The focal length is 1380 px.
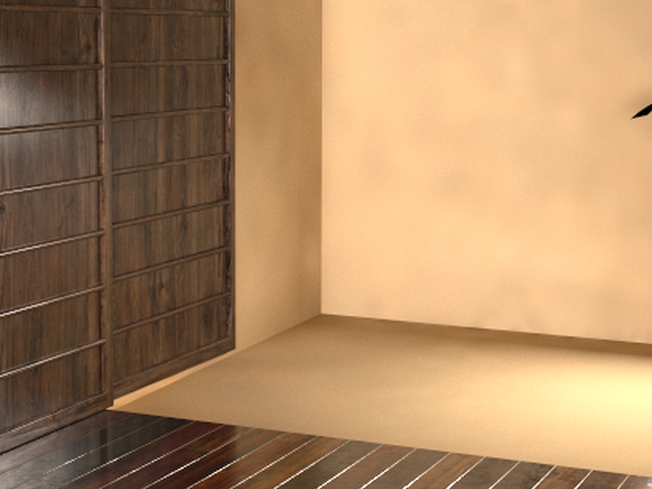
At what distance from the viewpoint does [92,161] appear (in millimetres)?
4861

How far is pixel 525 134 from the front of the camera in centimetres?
610

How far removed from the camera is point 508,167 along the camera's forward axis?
242 inches

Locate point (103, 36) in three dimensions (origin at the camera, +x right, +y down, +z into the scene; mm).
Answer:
(-759, -717, 4826)

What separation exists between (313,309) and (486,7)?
1647mm

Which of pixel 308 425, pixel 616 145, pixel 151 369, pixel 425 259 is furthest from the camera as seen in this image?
pixel 425 259

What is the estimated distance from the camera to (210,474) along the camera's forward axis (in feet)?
14.1

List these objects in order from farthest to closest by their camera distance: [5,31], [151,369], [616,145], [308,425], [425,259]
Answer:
1. [425,259]
2. [616,145]
3. [151,369]
4. [308,425]
5. [5,31]

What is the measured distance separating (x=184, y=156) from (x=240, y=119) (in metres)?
0.47

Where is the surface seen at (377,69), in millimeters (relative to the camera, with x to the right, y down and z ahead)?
(237, -811, 6374)

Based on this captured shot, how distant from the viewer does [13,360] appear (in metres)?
4.58

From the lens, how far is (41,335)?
4.69 m

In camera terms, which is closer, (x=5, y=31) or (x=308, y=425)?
(x=5, y=31)

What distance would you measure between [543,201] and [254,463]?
2263 mm

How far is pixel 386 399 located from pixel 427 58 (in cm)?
177

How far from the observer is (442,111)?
6.26m

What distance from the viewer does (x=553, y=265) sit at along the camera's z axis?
6.13 m

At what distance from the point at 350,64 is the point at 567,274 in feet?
4.62

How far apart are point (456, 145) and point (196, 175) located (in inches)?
51.8

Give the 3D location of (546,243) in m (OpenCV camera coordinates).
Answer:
(0.99, 0.00, 6.13)

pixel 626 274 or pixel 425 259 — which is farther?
pixel 425 259

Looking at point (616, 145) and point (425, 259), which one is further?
point (425, 259)

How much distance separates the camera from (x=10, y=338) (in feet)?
14.9
